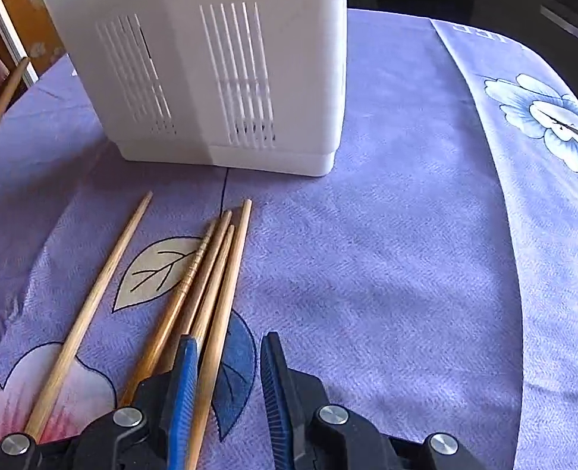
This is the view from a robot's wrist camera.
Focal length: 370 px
(1) How much deeper does the spot at (x=429, y=234) sit in the image than the spot at (x=474, y=331), in centimetres? Return JSON.
Solution: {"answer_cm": 3.1}
(2) Depth to the spot at (x=380, y=361), please. Give it in centimetres. Return JSON.
Solution: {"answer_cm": 13.4}
(3) does the spot at (x=373, y=73) sit closer to the lens than the spot at (x=374, y=191) does
Return JSON.
Solution: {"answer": false}
(4) does the spot at (x=250, y=235) sit closer to the lens than the spot at (x=475, y=388) does
Return JSON.
Solution: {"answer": false}
(5) What is the direct line distance between the spot at (x=380, y=361) and the spot at (x=475, y=388), in centimetres? Return JSON.
Solution: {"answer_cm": 4.3}
